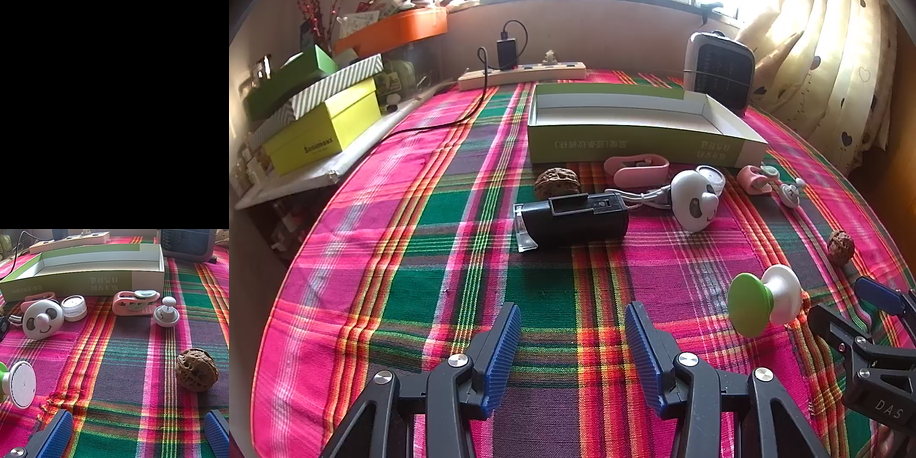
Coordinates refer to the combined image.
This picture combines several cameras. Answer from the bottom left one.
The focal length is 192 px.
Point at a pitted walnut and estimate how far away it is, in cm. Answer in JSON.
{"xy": [196, 369], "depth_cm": 12.2}
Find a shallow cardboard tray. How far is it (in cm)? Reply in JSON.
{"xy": [88, 282], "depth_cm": 21.6}
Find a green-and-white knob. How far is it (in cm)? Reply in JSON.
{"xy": [9, 383], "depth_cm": 10.1}
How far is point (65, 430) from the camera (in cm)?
10.0
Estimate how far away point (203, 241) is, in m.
0.30
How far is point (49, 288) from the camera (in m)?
0.22
